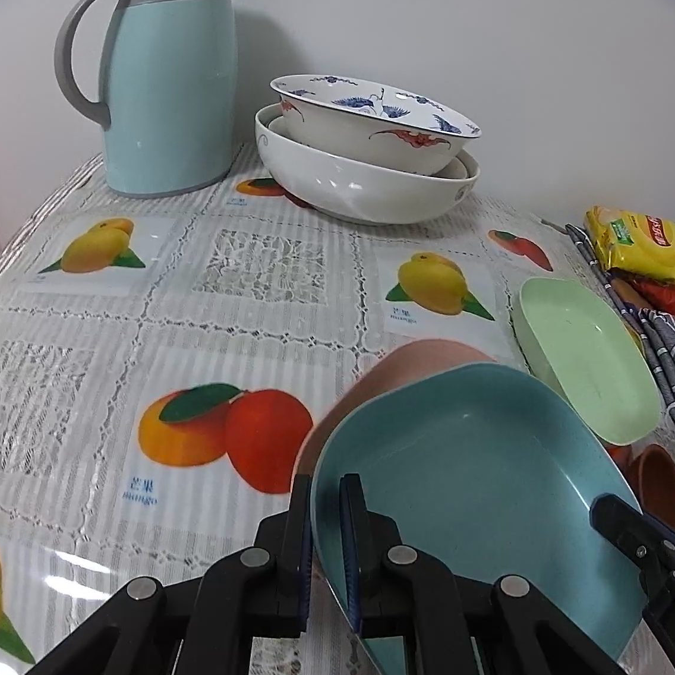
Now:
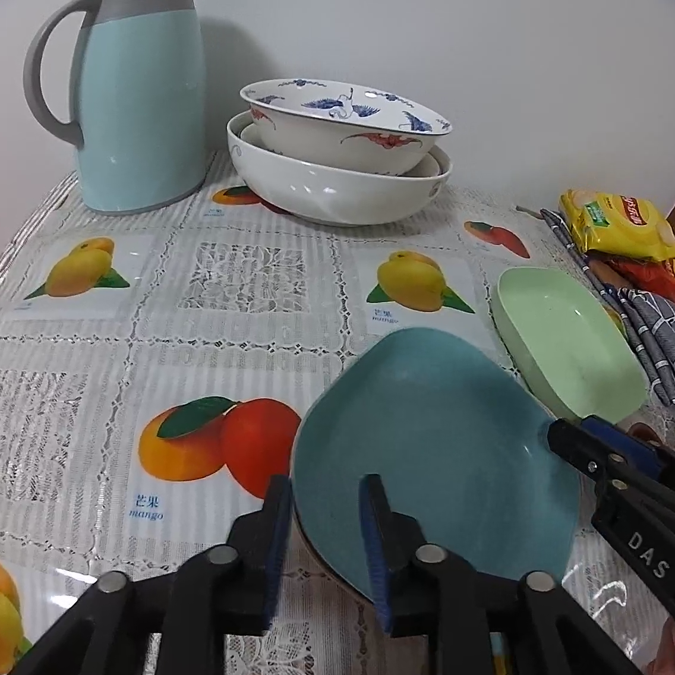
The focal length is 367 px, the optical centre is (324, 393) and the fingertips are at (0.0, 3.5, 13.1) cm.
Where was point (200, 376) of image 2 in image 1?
[209, 361]
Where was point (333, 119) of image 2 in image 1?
[362, 114]
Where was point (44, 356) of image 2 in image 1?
[52, 330]
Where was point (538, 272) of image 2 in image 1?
[560, 285]
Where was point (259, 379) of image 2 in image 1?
[269, 369]
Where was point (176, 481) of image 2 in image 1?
[174, 466]
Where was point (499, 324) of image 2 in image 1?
[519, 333]
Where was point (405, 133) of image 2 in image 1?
[434, 132]
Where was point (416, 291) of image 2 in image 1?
[437, 293]
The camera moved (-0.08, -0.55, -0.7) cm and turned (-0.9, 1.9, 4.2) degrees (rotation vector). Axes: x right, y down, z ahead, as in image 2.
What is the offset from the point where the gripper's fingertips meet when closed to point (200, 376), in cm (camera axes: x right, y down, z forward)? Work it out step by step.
Same point in image 1: (209, 361)
Lens distortion: small
With the camera's turn undone = (209, 361) rotated by (0.9, -1.9, -4.2) degrees = (193, 364)
Parallax in y = 364 − 376 = -12 px
Pixels from centre = 364 − 393 = -29 px
Depth = (focal length × move down − pixels from centre × move ahead) / parallax = (367 × (-0.55) − (-29) × (-0.7)) / (-12) = (-201.85 − 20.3) / (-12) = -222.15 / (-12) = 18.5 cm
Right of the camera ≈ -6.5 cm
Down from the camera ≈ -0.9 cm
From the fingertips = (right, down, depth) − fingertips = (-6.5, -0.9, 18.5) − (0.0, 3.5, 13.1) = (-6.5, -4.4, 5.4) cm
Is that point where the fingertips would close? no
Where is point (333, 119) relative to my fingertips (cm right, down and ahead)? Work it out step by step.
Same point in image 1: (362, 114)
Lens distortion: too large to triangulate
Estimated depth ≈ 18.4 cm
Right of the camera ≈ 0.5 cm
Down from the camera ≈ -17.3 cm
From the fingertips = (right, down, depth) − fingertips = (0.5, -17.3, 18.4) − (0.0, 3.5, 13.1) = (0.5, -20.8, 5.3) cm
Is that point where the fingertips would close? no
